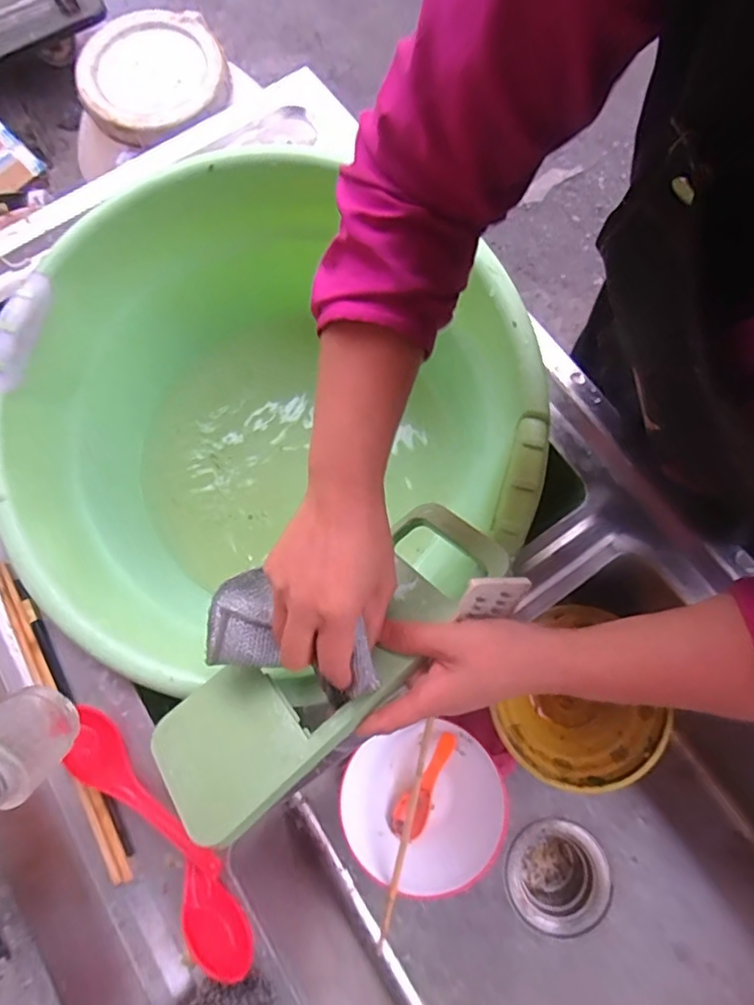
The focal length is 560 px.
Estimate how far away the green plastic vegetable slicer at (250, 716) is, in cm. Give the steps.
Endpoints: (174, 805), (484, 534)
Real span ≈ 30.4 cm
Span in pixels = √((484 - 174)² + (805 - 534)²) = 412 px
Depth = focal length · real span / span in pixels = 560 · 30.4 / 412 = 41.3 cm
